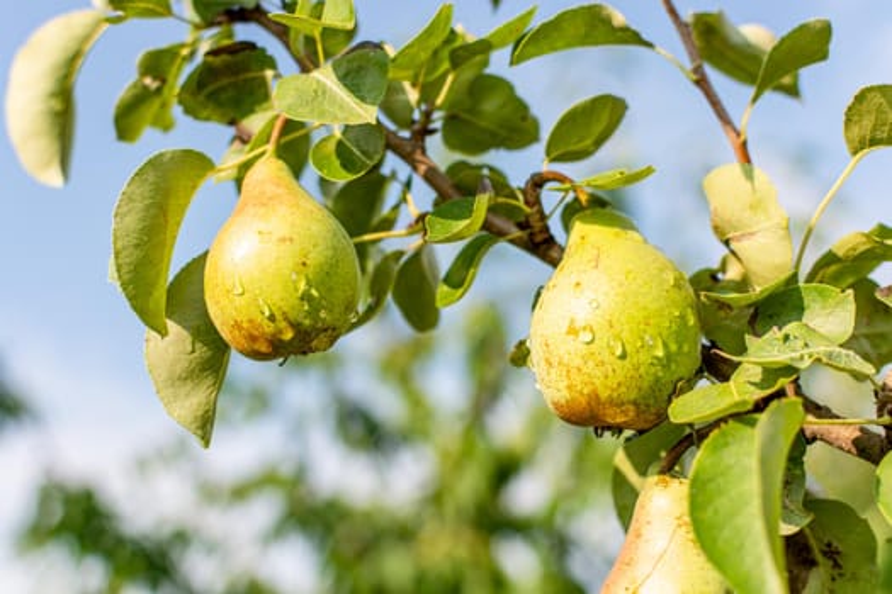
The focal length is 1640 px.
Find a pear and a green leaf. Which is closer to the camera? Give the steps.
Pear: at (612, 328), depth ≈ 57.8 cm
Green leaf: at (189, 355), depth ≈ 65.9 cm
Compare the depths: 57.8 < 65.9
Answer: pear
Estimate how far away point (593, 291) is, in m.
0.59
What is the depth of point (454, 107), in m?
0.78
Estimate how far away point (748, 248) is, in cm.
66.2
